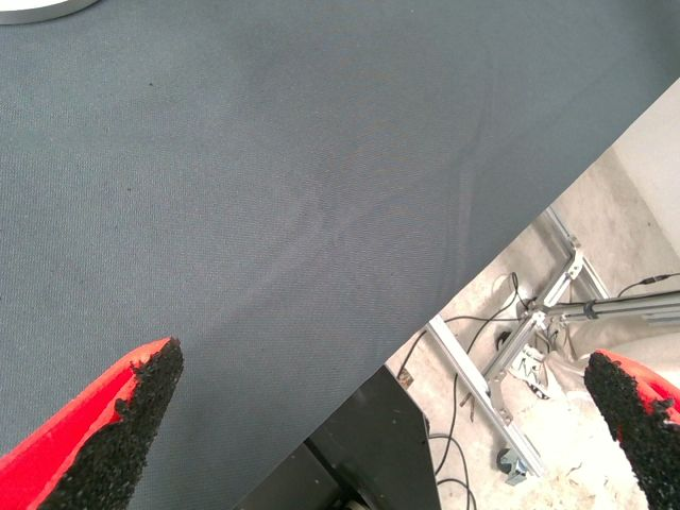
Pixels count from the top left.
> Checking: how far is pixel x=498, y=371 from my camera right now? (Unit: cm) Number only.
114.1
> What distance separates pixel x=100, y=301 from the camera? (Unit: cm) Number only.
15.2
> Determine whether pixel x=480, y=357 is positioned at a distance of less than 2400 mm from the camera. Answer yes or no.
Yes
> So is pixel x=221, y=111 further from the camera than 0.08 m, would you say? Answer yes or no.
Yes
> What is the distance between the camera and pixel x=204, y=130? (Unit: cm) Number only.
18.3
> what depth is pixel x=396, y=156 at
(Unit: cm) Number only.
22.9
